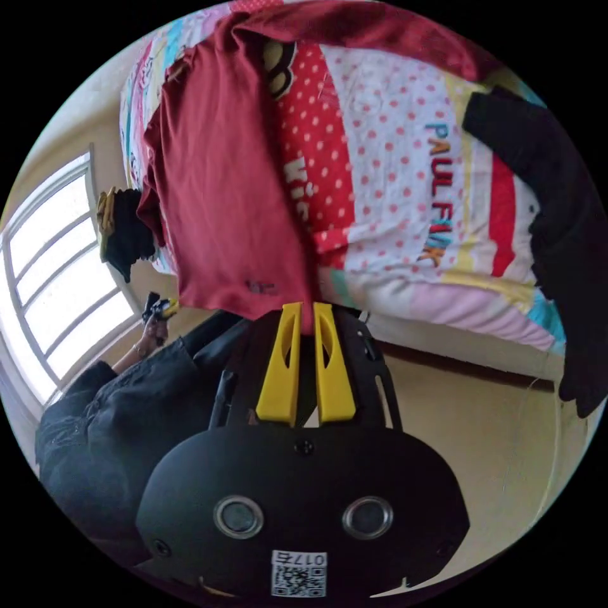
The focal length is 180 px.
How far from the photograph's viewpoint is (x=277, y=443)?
0.149 ft

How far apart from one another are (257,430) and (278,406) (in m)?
0.015

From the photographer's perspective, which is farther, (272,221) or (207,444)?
(272,221)

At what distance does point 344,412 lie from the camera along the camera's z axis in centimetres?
6.0

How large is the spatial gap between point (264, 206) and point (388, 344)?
1027 millimetres

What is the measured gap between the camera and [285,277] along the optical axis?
0.765 ft

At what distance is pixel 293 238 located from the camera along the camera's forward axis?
0.195 metres

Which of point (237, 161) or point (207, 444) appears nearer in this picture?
point (207, 444)

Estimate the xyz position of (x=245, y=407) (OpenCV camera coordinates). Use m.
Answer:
(-0.023, 0.037, 0.061)

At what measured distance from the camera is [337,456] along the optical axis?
0.137 feet

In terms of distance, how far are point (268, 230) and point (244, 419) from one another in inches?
8.08

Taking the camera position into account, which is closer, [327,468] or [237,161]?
[327,468]

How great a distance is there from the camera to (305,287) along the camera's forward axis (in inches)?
8.76

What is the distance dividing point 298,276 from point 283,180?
0.385 feet

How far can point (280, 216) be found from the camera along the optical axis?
187mm

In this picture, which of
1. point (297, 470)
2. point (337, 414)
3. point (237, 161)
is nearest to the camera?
point (297, 470)

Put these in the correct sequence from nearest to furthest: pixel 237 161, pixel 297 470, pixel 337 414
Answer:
1. pixel 297 470
2. pixel 337 414
3. pixel 237 161

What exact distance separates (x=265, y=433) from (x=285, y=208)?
20.3cm

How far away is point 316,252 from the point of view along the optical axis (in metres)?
0.205

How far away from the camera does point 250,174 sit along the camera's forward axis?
0.560 feet

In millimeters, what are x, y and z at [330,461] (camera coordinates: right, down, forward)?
(7, 44, 41)

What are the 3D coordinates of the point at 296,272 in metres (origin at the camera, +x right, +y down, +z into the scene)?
(-0.012, -0.048, 0.219)
